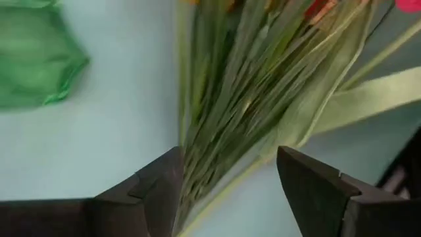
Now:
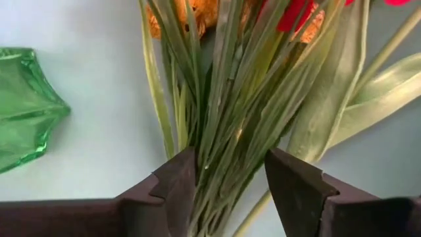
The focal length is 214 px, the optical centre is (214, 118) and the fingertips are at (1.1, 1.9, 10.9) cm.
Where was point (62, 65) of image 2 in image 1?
[86, 16]
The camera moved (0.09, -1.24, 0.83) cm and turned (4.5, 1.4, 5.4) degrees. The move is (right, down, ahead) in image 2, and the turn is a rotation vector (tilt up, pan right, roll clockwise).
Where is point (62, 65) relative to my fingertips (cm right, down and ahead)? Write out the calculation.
Same point in image 1: (86, 16)
Lens distortion: small
Without the rotation = (86, 16) rotated by (-4.5, -1.4, -5.4) degrees = (75, 47)
Shift in y = 47 - 65 = -18 px
Pixels from centre = 47 - 118 = -71 px
Depth = (focal length · move down - pixels from centre · move ahead) / shift = (214 · (-1.24) - (-71) · 0.83) / (-18) = (-265.36 - (-58.93)) / (-18) = -206.43 / (-18) = 11.5 cm
Right of the camera = (x - centre x) · depth / focal length = (62 - 214) · 11.5 / 214 = -8.2 cm
Down from the camera = (y - centre y) · depth / focal length = (65 - 118) · 11.5 / 214 = -2.8 cm
Offset = (right, down, depth) - fingertips = (-8.2, -2.8, 11.5) - (1.1, 1.9, 10.9) = (-9.3, -4.7, 0.6) cm
Between the fingers? no
